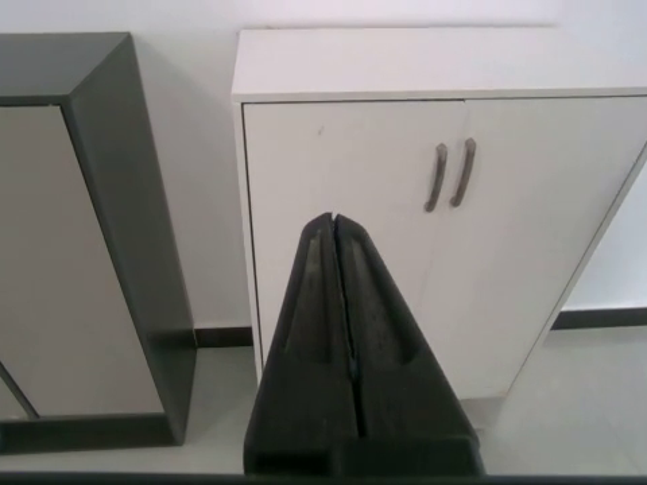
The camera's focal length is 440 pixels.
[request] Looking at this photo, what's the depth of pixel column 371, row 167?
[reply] 51.4 centimetres.
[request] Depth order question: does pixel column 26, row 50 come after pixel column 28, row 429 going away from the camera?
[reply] No.
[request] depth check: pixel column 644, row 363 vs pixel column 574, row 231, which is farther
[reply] Pixel column 644, row 363.
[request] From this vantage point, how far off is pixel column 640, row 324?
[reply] 120.3 centimetres.
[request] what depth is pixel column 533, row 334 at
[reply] 75.7 centimetres.
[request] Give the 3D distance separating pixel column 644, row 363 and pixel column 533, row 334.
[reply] 58.2 centimetres.
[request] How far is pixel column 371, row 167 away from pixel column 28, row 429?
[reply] 87.4 centimetres.
